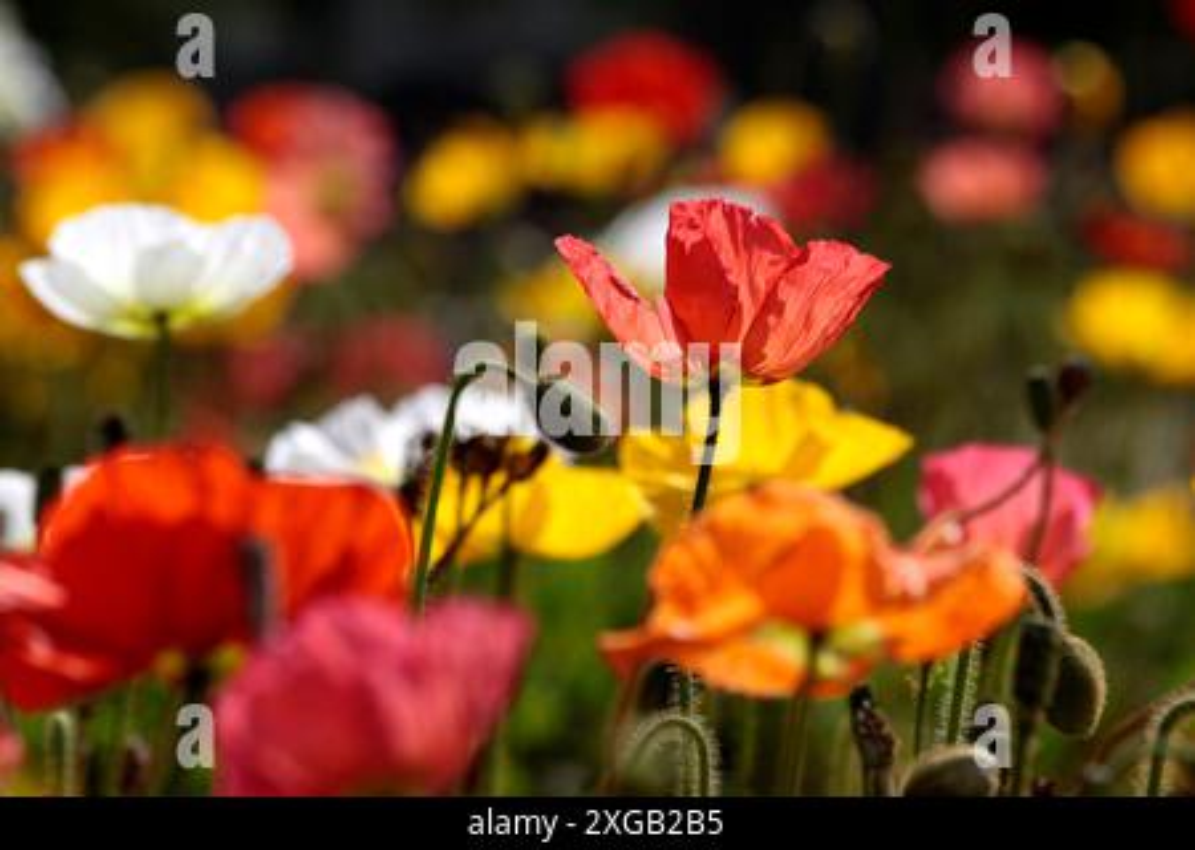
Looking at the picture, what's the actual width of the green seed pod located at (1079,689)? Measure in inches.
0.4
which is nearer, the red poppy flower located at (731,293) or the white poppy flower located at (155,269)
red poppy flower
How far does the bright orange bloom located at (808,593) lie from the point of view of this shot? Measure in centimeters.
65.9
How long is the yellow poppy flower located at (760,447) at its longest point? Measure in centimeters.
7.1
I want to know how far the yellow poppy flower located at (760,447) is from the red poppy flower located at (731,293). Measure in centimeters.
10.9
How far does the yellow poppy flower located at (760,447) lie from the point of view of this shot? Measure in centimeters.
86.5
